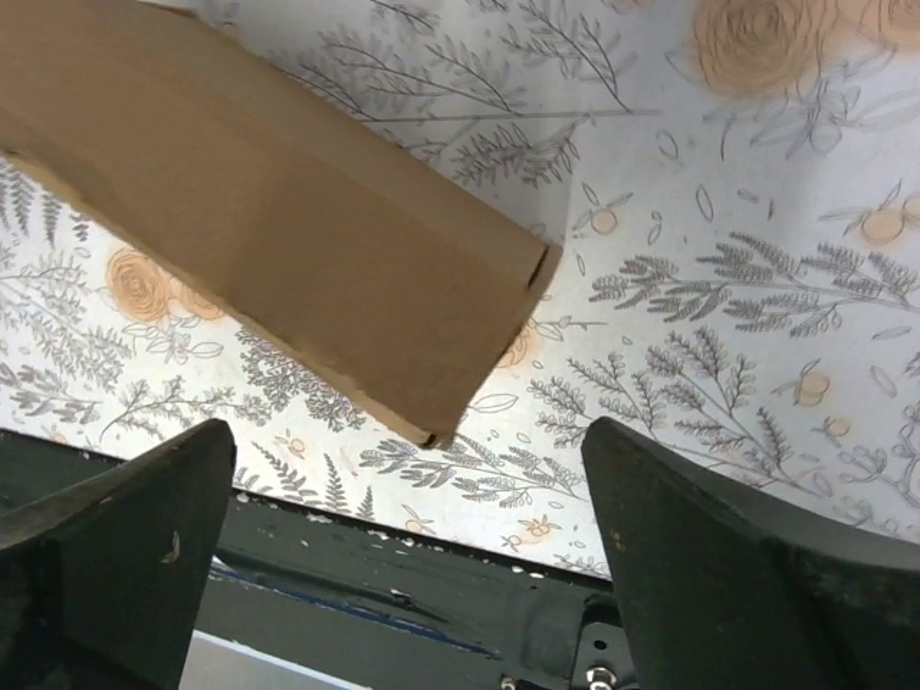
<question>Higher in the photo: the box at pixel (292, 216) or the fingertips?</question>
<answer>The box at pixel (292, 216).</answer>
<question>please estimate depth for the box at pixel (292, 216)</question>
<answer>16.0 centimeters.</answer>
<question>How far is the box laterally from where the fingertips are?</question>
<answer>Left: 3.0 centimeters.</answer>
